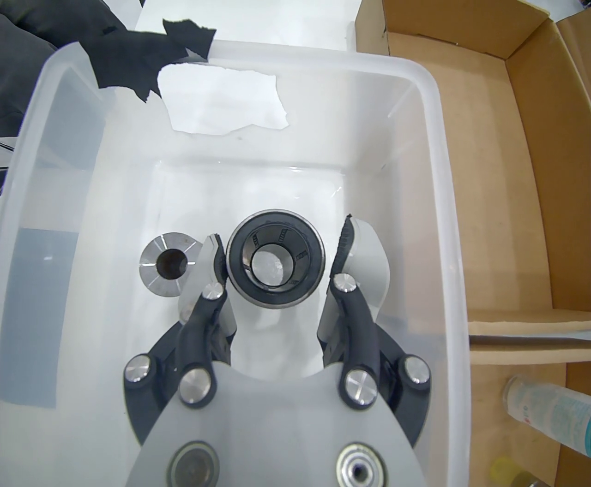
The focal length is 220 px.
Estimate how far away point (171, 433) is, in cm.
4.9
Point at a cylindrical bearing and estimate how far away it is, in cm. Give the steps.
Position in the image: (167, 259)
Edge pixels: (152, 291), (180, 233)
Size in pixels = sqrt((180 - 152)^2 + (291 - 233)^2) = 64 px
Physical size ≈ 3.7 cm
Distance = focal length * physical size / size in pixels = 220 * 3.7 / 64 = 12.7 cm
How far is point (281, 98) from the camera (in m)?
0.129
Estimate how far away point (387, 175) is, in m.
0.141
